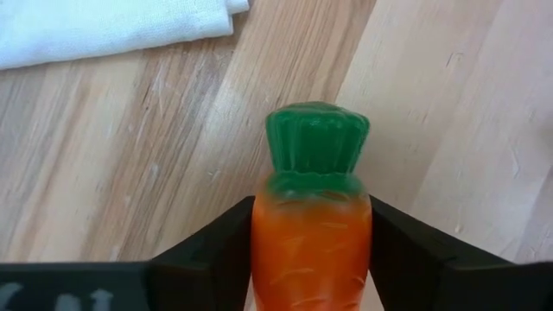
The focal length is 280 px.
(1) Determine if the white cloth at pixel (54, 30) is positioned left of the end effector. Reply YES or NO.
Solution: YES
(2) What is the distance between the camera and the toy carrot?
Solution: 8.1 cm
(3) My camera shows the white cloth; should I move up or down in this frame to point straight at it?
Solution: up
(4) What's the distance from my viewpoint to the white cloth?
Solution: 10.7 cm
